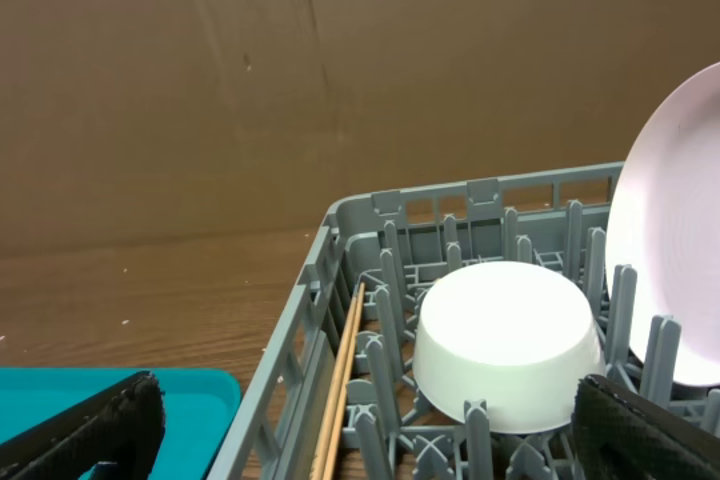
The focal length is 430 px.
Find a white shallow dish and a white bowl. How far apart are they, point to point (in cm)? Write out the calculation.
White shallow dish: at (704, 207), depth ≈ 26.1 cm
White bowl: at (508, 348), depth ≈ 22.6 cm
Difference in the image plane ≈ 15.3 cm
Depth difference = 26.1 - 22.6 = 3.5 cm
Distance = √(difference in the image plane² + depth difference²) = √(15.3² + 3.5²) = 15.7 cm
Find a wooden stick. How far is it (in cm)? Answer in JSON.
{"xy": [322, 448], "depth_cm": 26.8}
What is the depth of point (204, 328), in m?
0.462
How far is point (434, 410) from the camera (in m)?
0.288
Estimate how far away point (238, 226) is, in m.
0.678
